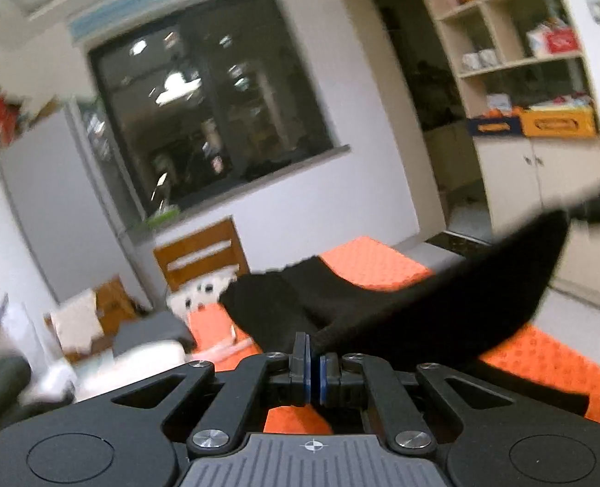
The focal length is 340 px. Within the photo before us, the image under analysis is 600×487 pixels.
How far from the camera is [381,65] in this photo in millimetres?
2224

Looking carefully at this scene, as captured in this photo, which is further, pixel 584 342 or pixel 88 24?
pixel 88 24

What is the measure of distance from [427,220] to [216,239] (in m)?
1.782

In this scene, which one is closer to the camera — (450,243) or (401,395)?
(401,395)

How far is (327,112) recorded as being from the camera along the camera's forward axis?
2239 millimetres

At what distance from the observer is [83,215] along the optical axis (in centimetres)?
140.7

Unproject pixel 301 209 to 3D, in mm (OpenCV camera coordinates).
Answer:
(7, -229, 2321)

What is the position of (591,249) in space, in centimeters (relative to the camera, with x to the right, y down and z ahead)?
(132.7, 1.1, 115.7)

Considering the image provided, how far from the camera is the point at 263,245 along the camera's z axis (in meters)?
2.293

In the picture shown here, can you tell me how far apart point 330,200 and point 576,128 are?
1653 millimetres

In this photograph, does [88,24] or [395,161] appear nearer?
[88,24]

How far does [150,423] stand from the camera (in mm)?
61

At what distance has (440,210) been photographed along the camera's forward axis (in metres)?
2.630

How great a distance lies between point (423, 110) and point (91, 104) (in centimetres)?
283.9

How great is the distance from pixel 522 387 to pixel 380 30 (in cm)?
255.5

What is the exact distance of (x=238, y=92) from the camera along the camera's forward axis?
6.994 ft

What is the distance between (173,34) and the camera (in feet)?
6.285

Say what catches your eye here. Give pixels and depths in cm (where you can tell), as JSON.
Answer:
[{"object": "wooden chair", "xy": [200, 252], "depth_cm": 154.5}, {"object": "shelf", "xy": [508, 60], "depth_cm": 120.2}, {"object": "cabinet doors", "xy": [543, 185], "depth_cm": 131.2}, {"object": "black garment", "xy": [447, 299]}, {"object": "yellow crate", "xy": [556, 121], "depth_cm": 105.8}]
